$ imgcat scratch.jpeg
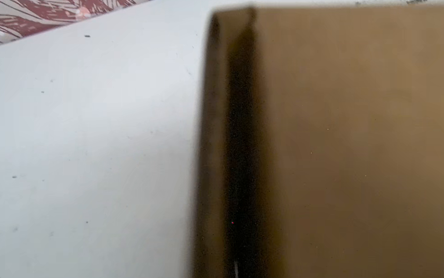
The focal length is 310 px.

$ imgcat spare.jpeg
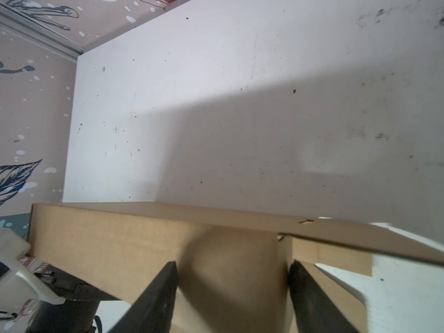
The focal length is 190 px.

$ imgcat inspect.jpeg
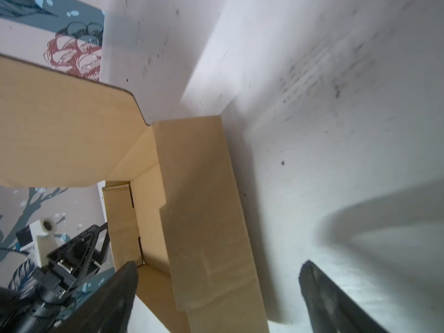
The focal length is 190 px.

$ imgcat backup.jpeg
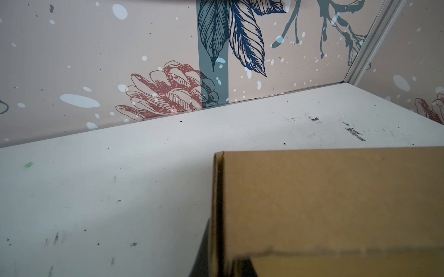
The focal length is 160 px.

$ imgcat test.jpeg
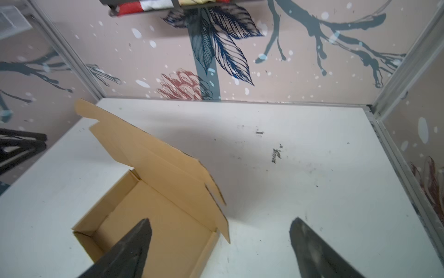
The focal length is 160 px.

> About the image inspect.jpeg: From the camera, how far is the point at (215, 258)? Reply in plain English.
From where the picture was taken, the point at (215, 258) is about 11.8 cm away.
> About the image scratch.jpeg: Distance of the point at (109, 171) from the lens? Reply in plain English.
The camera depth at the point at (109, 171) is 24.1 cm.
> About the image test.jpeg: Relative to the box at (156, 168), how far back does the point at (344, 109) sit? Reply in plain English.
The point at (344, 109) is more remote from the camera than the box at (156, 168) by 22.3 cm.
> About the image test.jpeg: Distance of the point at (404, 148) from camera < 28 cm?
No
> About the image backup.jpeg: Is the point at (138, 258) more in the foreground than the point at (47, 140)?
Yes
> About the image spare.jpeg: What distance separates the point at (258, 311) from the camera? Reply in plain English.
The camera sees the point at (258, 311) at a depth of 7.6 cm.
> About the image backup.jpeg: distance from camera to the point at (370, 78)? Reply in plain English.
Along the camera's viewing axis, the point at (370, 78) is 61.5 cm out.
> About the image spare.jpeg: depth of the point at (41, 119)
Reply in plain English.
The distance from the camera to the point at (41, 119) is 56.7 cm.
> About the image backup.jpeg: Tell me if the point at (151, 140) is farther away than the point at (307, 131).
No
